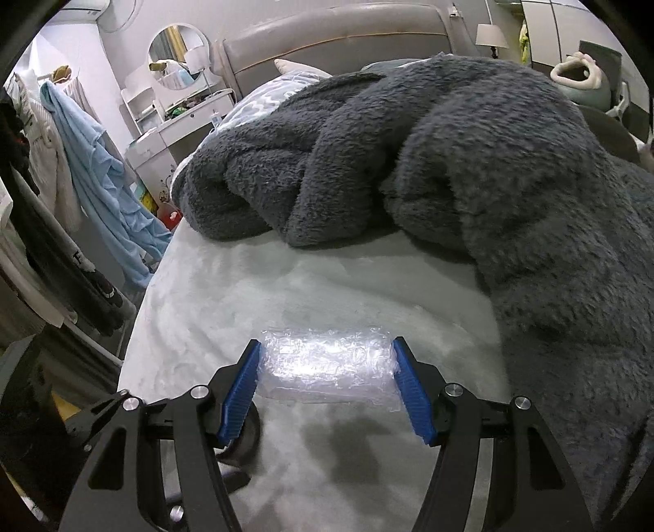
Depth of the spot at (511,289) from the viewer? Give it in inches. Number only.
4.5

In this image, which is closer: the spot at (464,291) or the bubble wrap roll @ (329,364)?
bubble wrap roll @ (329,364)

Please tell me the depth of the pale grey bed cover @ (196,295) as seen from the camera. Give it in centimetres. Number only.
25.9

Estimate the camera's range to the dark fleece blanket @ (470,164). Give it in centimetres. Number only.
8.8

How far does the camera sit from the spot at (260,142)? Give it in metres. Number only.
0.236

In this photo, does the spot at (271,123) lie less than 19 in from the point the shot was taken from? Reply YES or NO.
YES

